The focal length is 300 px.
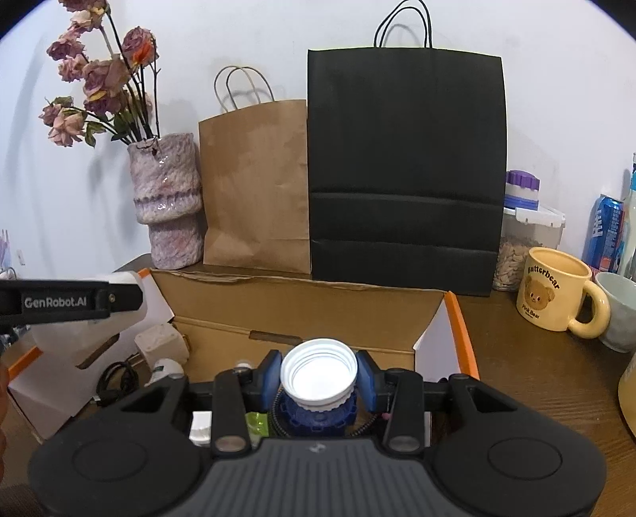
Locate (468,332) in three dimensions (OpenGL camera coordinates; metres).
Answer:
(0.166, -0.050, -0.297)

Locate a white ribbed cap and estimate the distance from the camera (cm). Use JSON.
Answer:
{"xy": [318, 374], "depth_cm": 13.0}

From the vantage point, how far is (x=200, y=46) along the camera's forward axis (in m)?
0.39

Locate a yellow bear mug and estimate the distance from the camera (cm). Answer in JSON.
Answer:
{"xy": [552, 294], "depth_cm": 26.3}

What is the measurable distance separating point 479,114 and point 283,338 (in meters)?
0.34

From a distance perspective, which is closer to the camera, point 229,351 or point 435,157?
point 229,351

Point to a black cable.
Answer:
(119, 377)

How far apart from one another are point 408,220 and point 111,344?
371 millimetres

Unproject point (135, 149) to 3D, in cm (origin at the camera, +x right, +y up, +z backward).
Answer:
(-30.5, 22.8, -37.9)

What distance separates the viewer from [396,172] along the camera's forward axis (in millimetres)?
332

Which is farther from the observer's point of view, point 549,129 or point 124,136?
point 124,136

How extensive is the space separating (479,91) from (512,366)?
312 millimetres

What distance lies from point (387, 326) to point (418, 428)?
20.7cm

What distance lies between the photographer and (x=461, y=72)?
9.96 inches

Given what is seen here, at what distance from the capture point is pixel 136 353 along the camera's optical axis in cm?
27.2

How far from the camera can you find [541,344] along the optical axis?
0.26 m

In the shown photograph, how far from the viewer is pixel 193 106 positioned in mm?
452

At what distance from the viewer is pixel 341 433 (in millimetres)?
178

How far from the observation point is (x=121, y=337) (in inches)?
10.14

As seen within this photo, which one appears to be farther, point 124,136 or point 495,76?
point 124,136
